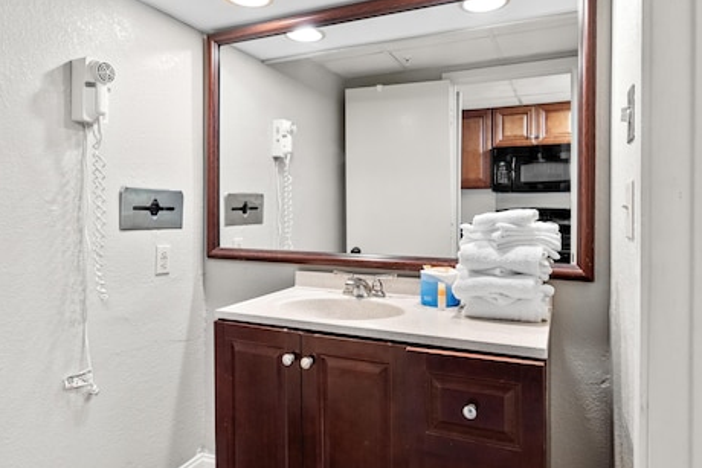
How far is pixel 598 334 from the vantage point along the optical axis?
4.65 feet

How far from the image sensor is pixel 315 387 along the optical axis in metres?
1.34

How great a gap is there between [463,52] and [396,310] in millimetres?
972

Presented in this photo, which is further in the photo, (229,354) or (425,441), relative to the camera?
(229,354)

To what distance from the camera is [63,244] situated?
150cm

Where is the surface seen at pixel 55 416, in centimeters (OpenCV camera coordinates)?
(-95, 59, 149)

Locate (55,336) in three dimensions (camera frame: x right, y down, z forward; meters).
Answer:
(-0.95, 0.33, 1.48)

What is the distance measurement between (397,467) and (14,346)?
3.87 feet

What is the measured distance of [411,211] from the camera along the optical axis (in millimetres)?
1707

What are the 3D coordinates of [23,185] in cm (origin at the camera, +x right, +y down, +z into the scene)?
(-99, -15, 138)

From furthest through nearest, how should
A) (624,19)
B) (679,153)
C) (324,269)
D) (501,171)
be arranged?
(324,269)
(501,171)
(624,19)
(679,153)

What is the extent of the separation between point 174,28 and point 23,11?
0.60 meters

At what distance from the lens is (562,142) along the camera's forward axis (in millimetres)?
1454

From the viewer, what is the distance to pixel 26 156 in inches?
54.4

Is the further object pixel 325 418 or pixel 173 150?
pixel 173 150

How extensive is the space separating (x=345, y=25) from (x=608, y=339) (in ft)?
4.82

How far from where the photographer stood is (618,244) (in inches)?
47.1

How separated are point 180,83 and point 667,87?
1.76m

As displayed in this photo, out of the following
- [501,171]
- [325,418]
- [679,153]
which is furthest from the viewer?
[501,171]

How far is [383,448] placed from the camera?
1250 millimetres

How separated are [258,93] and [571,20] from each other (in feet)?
4.16

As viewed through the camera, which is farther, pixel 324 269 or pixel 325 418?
pixel 324 269

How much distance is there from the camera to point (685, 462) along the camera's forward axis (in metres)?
0.74
